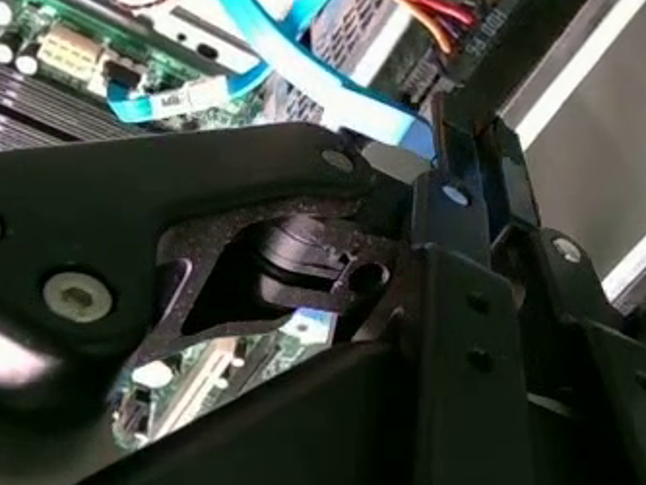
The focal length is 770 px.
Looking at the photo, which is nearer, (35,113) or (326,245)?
(326,245)

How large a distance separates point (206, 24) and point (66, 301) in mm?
253

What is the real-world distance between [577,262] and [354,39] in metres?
0.094

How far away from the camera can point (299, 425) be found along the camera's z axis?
0.252 ft

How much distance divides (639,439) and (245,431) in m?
0.042

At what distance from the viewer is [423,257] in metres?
0.099

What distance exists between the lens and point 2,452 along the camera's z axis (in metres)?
0.071

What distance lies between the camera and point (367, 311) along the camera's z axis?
11.6 centimetres

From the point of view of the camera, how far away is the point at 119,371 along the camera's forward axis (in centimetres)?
7.4

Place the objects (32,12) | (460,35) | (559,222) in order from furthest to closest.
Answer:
(32,12)
(559,222)
(460,35)

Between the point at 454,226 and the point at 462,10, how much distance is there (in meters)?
0.060

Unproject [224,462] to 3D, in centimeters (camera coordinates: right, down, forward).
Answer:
(-0.9, 1.9, 7.0)

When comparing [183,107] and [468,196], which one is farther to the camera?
[183,107]

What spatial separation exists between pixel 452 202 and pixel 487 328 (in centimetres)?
3.2

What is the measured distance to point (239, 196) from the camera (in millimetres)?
97

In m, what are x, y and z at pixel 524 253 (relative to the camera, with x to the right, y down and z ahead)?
(0.033, 0.002, 0.124)

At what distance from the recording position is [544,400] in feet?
0.314

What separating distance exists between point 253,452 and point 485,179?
85 mm

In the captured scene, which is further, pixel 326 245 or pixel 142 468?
pixel 326 245

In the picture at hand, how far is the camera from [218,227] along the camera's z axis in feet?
0.315

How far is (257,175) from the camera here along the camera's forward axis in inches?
3.99

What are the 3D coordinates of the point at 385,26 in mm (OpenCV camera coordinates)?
(14, -48, 167)

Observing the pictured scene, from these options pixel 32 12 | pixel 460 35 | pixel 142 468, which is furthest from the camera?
pixel 32 12
